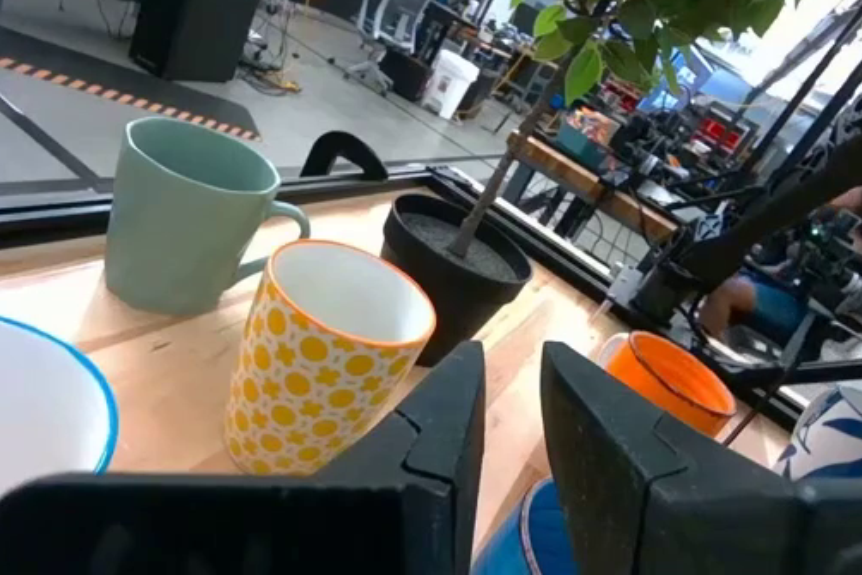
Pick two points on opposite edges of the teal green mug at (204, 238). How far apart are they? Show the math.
Actual span: about 11.7 cm
Endpoints: (188, 314), (226, 136)
Span in the image = sqrt((226 - 188)^2 + (314 - 136)^2) = 182 px
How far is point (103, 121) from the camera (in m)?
2.35
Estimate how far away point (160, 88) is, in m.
2.92
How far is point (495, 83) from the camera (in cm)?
519.6
